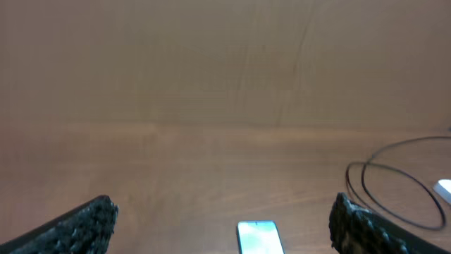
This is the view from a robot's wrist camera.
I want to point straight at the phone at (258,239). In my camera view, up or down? down
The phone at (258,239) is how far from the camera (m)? 0.41 m
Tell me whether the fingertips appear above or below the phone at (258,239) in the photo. above
